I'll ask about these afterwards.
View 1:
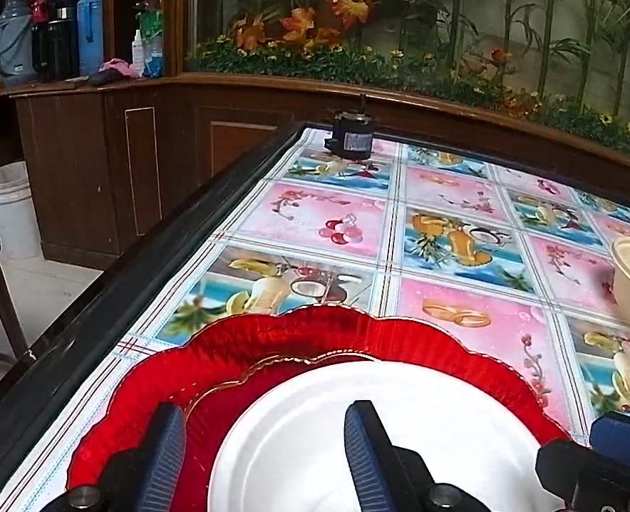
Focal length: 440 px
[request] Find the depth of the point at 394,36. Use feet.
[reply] The point at 394,36 sits about 4.1 feet away.
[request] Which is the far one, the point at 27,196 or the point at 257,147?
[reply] The point at 27,196, I'd say.
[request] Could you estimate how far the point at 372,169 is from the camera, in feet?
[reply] About 1.9 feet.
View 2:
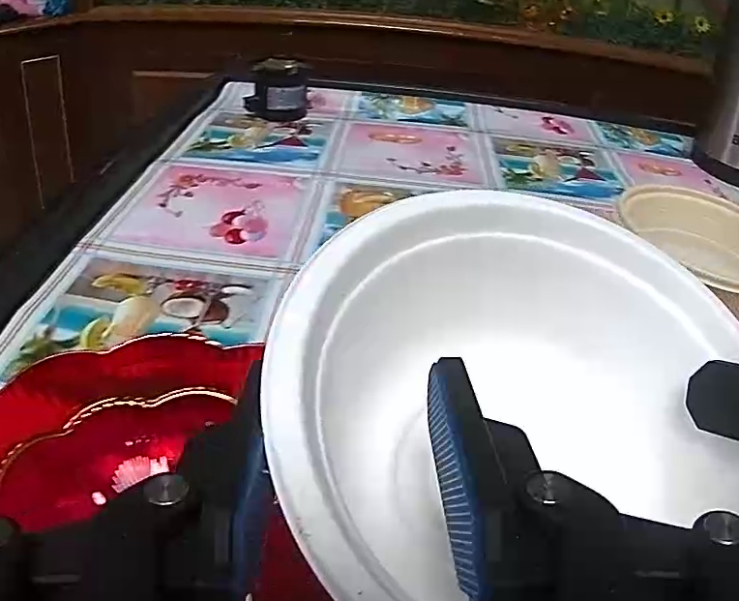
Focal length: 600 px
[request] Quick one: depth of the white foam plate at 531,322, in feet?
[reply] 0.5 feet or so.
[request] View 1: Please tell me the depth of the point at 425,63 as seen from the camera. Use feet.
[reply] About 4.2 feet from the camera.
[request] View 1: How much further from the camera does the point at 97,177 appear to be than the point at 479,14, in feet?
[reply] That's about 0.7 feet.
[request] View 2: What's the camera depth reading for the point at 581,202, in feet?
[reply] Around 1.6 feet.
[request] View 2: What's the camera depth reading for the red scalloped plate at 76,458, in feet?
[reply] Looks like 0.7 feet.
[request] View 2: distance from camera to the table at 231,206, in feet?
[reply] 1.4 feet.
